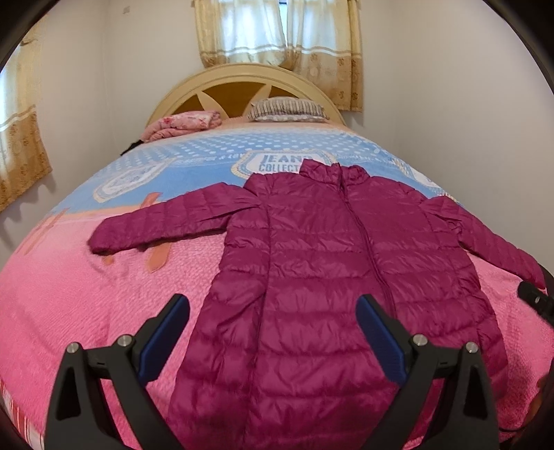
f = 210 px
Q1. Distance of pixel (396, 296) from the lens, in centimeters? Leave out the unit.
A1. 22.1

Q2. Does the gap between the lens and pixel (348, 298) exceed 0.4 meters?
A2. No

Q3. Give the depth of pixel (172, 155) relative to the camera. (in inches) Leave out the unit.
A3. 31.2

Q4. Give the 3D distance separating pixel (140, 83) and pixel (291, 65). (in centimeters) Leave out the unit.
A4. 142.0

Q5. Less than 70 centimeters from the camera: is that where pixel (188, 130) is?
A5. No

